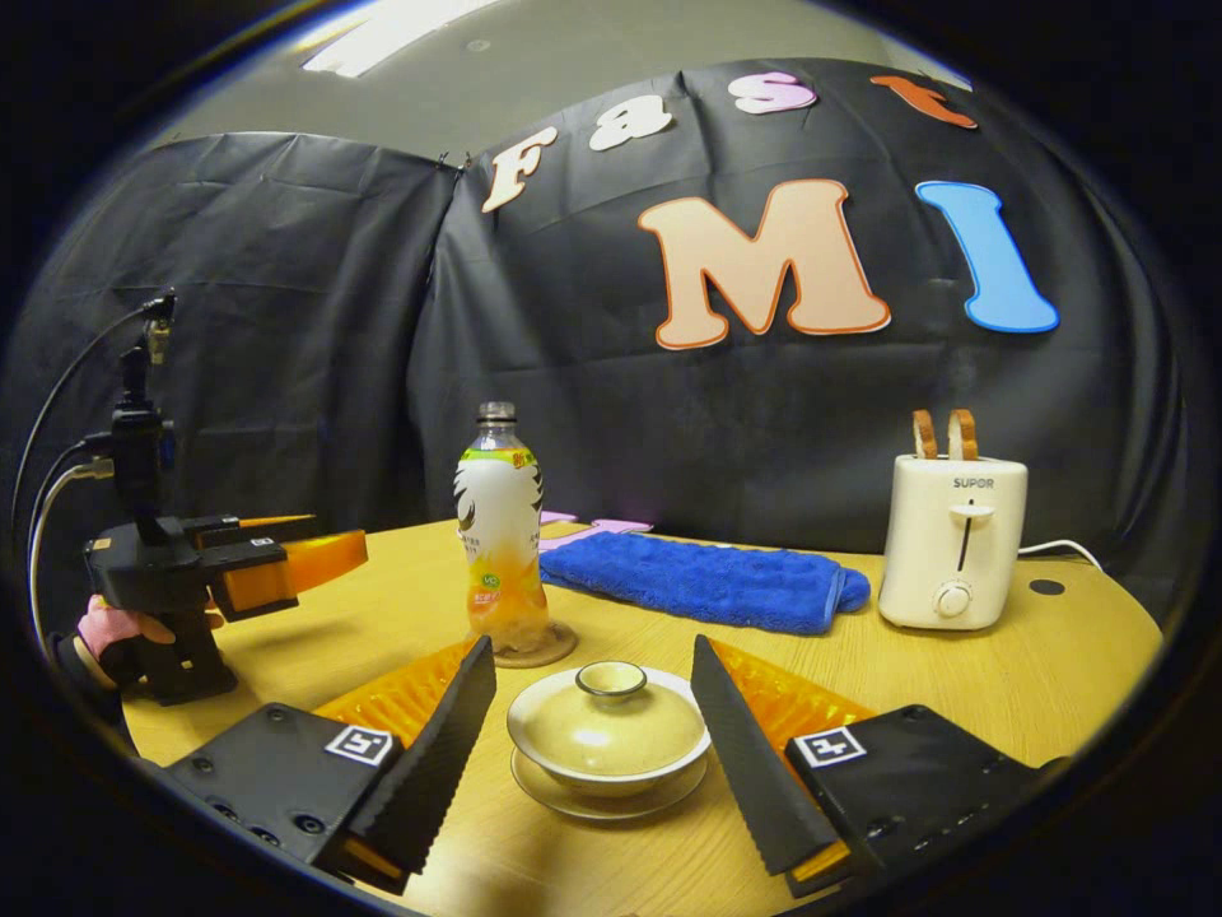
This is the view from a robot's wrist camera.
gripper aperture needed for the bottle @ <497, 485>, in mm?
Roughly 58 millimetres

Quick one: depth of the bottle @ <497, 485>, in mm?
Roughly 272 millimetres

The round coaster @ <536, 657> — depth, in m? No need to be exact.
Roughly 0.30 metres

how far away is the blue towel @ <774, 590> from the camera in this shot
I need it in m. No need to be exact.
Roughly 0.36 metres

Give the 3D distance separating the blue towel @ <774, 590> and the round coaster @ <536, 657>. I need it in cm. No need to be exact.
Roughly 24 centimetres

